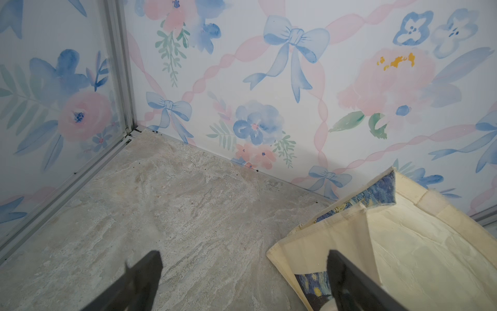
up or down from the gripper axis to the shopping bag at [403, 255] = Down
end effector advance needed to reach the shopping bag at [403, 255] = 17.3 cm
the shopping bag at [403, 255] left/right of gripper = Right
